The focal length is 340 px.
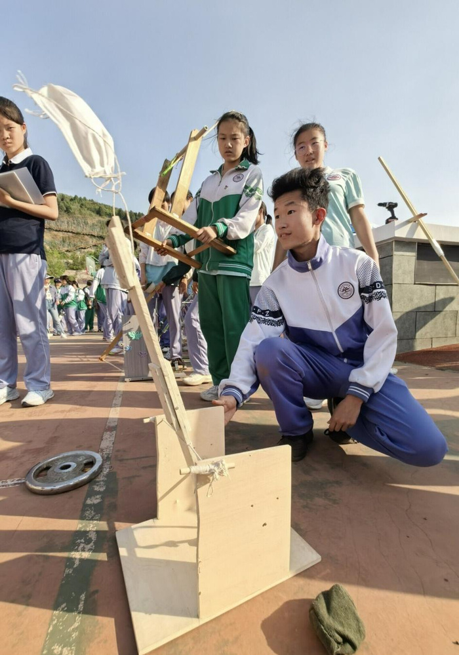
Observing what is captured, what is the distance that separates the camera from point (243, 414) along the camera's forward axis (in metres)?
2.04

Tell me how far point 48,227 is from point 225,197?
46.7 meters

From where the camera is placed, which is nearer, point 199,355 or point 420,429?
point 420,429

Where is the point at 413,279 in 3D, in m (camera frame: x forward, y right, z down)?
(4.41, 2.41, -0.63)

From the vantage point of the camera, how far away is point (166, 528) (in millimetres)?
1013

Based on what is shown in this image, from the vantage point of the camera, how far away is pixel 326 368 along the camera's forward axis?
1470 mm

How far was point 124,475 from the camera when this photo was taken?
4.33ft

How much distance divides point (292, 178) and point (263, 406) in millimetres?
1405

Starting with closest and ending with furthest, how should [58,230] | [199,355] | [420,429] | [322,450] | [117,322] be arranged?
[420,429] < [322,450] < [199,355] < [117,322] < [58,230]

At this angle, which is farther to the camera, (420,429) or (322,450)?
(322,450)

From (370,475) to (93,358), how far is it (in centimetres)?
404

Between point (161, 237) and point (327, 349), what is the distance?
2.54 meters

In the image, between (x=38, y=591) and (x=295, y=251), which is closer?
(x=38, y=591)

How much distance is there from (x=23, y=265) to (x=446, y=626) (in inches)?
100

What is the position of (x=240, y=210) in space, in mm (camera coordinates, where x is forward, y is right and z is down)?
(2109, 72, -735)

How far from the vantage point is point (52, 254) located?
32.6 metres

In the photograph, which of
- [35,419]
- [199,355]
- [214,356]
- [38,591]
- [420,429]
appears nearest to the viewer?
[38,591]

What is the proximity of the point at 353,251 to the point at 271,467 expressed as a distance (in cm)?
108

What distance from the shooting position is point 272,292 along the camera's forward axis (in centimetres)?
159

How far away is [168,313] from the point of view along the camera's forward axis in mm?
3574

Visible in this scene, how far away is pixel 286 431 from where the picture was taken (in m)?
1.48

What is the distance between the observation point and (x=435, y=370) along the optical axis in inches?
123

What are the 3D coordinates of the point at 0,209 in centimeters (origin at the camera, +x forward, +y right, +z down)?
(217, -148, -76)
